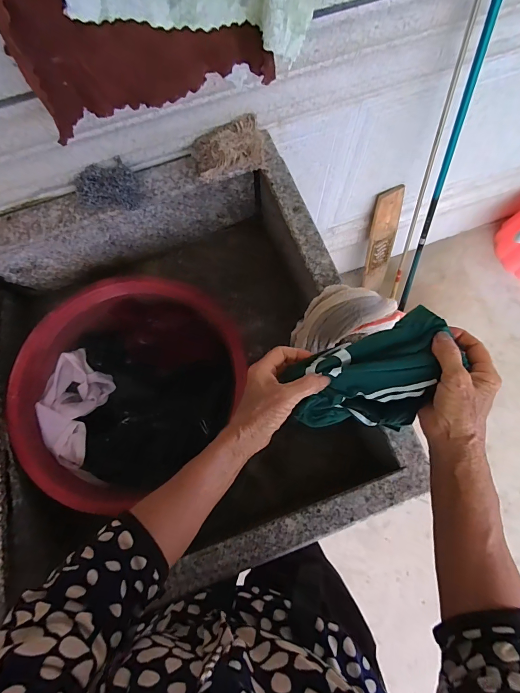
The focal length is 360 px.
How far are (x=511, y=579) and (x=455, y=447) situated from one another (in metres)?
0.104

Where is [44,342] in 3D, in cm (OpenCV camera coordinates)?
(-36.5, -0.7, 60.3)

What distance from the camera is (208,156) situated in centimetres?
54.5

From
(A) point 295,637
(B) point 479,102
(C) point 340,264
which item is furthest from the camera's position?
(C) point 340,264

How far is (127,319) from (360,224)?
69.7 cm

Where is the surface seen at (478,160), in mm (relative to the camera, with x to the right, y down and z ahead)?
(548, -465, 893)

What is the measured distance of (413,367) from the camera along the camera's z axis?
1.191ft

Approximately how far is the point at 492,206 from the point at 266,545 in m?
1.314

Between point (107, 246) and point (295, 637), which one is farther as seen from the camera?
point (107, 246)

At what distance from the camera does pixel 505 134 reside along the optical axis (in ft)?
2.711

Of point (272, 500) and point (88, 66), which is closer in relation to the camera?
point (88, 66)

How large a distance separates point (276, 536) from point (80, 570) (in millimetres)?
223

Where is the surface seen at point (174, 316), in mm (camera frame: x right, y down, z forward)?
(-148, -52, 617)

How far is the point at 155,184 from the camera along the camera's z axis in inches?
22.15

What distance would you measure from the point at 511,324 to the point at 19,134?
1.452 m

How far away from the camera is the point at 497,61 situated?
24.07 inches

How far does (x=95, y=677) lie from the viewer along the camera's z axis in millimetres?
252

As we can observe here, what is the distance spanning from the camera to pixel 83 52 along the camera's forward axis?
1.150ft

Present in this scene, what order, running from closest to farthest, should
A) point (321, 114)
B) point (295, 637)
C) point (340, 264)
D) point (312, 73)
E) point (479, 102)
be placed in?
point (295, 637), point (312, 73), point (321, 114), point (479, 102), point (340, 264)

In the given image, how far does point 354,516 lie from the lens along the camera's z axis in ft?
1.398

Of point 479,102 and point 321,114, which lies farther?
point 479,102

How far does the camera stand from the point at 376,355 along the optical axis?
38.0cm
